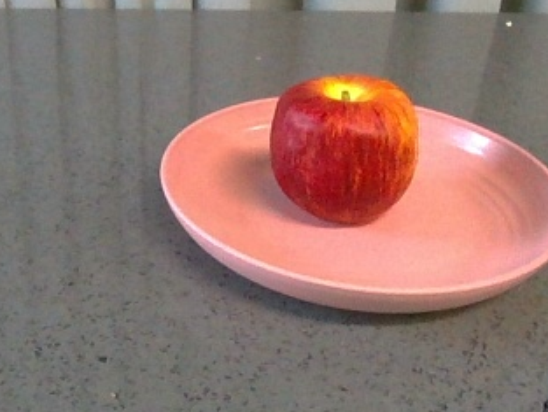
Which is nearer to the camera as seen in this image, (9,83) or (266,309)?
(266,309)

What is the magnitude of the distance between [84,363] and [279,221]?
13.1 centimetres

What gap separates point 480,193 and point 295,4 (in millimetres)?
432

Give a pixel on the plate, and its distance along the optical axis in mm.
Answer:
(482, 253), 341 mm

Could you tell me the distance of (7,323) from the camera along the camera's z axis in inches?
10.85

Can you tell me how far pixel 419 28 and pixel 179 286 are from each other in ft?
1.530

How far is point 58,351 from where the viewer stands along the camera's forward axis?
0.867 feet

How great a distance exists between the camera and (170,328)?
0.282 m

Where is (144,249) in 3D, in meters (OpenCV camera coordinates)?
(-0.062, 0.021, 0.330)

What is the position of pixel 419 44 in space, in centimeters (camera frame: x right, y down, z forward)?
(12.8, -14.4, 64.4)

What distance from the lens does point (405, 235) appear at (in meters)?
0.353

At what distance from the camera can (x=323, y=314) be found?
299 millimetres

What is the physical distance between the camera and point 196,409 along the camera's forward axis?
0.247 meters

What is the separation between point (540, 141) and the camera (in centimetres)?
47.9

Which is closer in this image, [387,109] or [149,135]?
[387,109]

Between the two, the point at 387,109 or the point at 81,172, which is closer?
the point at 387,109

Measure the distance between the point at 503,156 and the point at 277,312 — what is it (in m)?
0.171

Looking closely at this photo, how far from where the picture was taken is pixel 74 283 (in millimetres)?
302

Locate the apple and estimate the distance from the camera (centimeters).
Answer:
(344, 151), 31.6 centimeters
